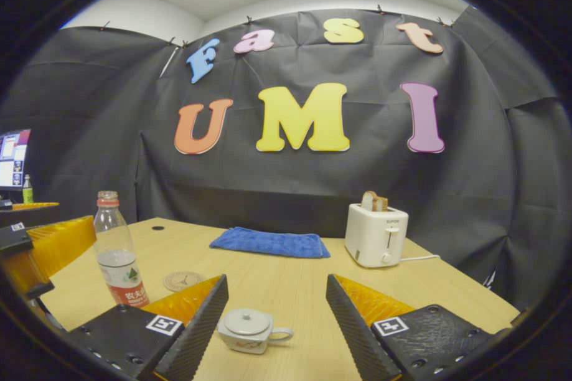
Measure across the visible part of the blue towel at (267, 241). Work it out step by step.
True span ~ 35.0 cm
Opposite edges: (218, 237), (325, 247)
Apparent span = sqrt((325 - 218)**2 + (247 - 237)**2) = 107 px
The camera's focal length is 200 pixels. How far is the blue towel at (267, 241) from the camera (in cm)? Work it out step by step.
Depth = focal length * true span / apparent span = 200 * 35.0 / 107 = 65.4 cm
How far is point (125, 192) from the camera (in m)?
1.041
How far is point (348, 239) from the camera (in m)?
0.639
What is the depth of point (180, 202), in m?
0.993
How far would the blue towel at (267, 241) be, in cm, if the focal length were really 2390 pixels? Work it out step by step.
Depth = focal length * true span / apparent span = 2390 * 35.0 / 107 = 781.8 cm
